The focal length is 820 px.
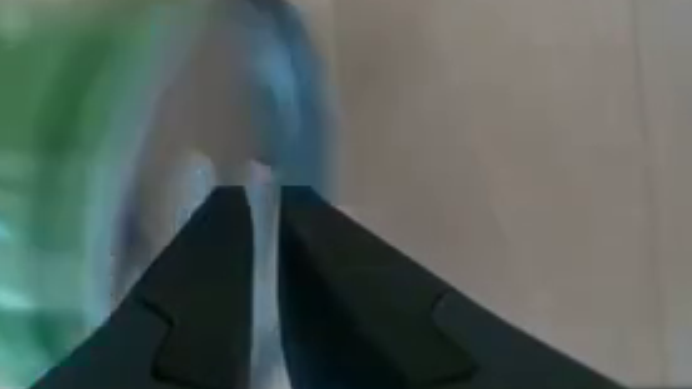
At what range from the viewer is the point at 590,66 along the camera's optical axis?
13.3 centimetres

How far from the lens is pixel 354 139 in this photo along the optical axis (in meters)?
0.15

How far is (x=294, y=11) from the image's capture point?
14.7 cm

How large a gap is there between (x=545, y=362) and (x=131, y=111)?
52 millimetres

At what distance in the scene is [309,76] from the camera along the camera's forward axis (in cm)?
14.5

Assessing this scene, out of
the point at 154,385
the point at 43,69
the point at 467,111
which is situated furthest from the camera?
the point at 467,111

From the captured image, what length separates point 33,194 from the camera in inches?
3.50

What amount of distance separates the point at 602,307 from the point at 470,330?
7.4 centimetres

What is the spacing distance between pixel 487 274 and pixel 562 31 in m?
0.04

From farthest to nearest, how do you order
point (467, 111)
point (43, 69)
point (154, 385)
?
1. point (467, 111)
2. point (43, 69)
3. point (154, 385)

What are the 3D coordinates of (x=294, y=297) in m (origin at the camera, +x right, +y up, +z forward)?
(-0.006, -0.011, 0.091)

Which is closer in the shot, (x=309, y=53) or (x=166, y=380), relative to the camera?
(x=166, y=380)

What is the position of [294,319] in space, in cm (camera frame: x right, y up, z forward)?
(-0.6, -1.4, 9.2)

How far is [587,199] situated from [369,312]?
72 millimetres

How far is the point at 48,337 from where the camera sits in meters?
0.09

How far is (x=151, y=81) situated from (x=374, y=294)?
1.52 inches

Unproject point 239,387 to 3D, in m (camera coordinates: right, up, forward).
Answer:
(-0.008, -0.015, 0.065)

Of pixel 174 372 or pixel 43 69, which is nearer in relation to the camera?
pixel 174 372

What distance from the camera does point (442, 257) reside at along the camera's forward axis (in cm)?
14.7

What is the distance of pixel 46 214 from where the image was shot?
0.09 m

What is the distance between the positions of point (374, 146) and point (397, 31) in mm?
21

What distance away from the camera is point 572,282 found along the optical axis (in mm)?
140
